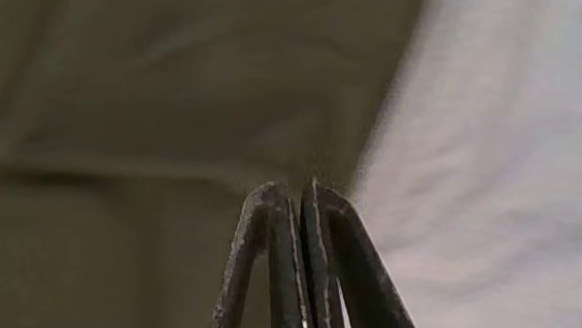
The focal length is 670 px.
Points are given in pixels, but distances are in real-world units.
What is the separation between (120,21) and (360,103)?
12.5cm

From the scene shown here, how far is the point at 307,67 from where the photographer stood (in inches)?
12.97

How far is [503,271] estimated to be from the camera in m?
0.43

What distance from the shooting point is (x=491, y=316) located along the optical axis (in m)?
0.44

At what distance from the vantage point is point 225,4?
1.054 ft

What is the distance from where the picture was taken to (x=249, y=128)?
0.34 m

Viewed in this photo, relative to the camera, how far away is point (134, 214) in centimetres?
34.9

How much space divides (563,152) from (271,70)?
7.57 inches

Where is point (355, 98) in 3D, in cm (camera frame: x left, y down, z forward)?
(-3.1, -3.2, 34.0)

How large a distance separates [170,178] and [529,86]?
0.687 feet

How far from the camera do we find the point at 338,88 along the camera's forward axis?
1.097 ft

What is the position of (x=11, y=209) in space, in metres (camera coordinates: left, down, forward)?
(0.149, 0.024, 0.341)

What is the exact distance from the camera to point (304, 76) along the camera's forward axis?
330mm

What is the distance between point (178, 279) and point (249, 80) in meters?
0.12

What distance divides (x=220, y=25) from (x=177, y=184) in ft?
0.27

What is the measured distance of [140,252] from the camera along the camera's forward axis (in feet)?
1.16

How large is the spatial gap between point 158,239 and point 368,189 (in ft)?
0.42

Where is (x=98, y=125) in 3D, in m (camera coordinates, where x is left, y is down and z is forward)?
(0.096, -0.019, 0.326)

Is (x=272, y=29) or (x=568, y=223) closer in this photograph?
(x=272, y=29)
